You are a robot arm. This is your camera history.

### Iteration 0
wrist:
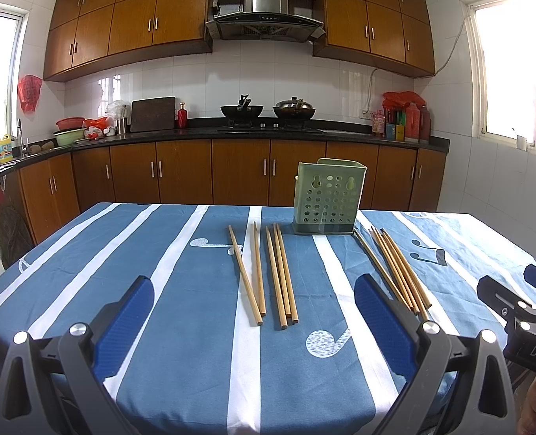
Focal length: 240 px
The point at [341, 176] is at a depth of 1.4 ft.
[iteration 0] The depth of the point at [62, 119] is 4.7 ft.
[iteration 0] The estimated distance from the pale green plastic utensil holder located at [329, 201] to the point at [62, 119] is 7.6 ft.

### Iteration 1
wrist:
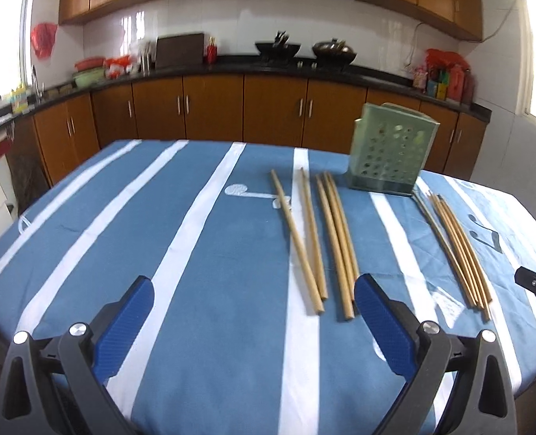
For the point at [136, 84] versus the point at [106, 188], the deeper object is the point at [136, 84].
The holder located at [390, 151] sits 1.1 ft from the camera.

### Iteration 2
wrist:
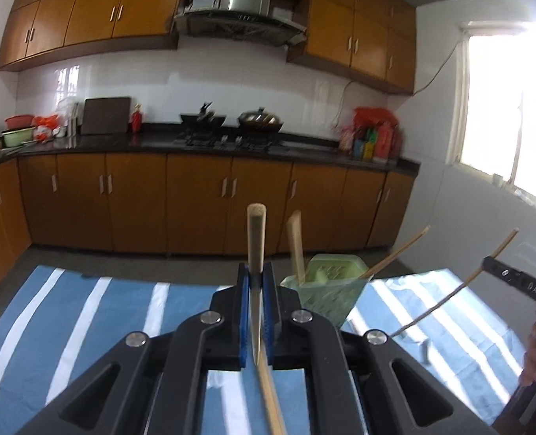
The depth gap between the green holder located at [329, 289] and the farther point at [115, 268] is 3.2 ft.
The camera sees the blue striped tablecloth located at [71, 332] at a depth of 0.9 ft.
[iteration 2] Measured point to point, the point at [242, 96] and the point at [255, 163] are 2.4 ft apart.
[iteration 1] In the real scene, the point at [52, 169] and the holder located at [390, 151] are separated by 5.5 ft, point to point.
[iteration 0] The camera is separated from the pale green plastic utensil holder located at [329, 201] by 1.5 ft.
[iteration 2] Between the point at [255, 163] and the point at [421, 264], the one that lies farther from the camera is the point at [421, 264].
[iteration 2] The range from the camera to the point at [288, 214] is 5.3 ft.
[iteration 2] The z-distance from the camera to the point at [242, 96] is 5.7 ft.
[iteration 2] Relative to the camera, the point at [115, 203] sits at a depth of 4.1 ft.
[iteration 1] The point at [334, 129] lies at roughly 4.7 ft from the camera.
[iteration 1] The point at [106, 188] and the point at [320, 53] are 5.2 ft apart.
